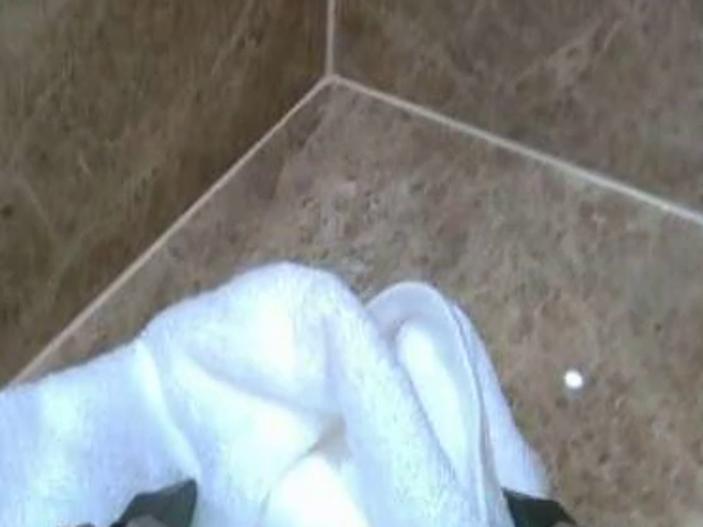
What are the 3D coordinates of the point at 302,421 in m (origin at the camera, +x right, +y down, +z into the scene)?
(-0.015, 0.036, 0.187)

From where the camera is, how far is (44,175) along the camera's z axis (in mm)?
261

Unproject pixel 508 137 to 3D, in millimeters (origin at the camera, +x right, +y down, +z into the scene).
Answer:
(103, -62, 419)

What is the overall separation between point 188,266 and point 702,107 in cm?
29.4

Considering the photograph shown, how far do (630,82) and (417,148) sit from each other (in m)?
0.13

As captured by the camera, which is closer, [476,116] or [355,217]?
[355,217]

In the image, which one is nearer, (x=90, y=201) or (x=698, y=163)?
(x=90, y=201)

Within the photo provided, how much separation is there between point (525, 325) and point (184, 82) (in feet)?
0.66

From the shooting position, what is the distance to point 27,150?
0.25m

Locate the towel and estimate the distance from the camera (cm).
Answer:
[264,444], 18.4 cm

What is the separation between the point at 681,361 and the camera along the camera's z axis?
0.31 meters

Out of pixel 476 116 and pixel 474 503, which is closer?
pixel 474 503

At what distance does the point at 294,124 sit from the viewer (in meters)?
0.43

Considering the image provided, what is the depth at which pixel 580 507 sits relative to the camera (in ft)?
0.84

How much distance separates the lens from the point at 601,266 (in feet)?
1.16

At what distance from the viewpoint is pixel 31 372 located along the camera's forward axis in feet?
0.91

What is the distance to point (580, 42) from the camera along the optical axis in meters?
0.38

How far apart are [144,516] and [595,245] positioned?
291 millimetres
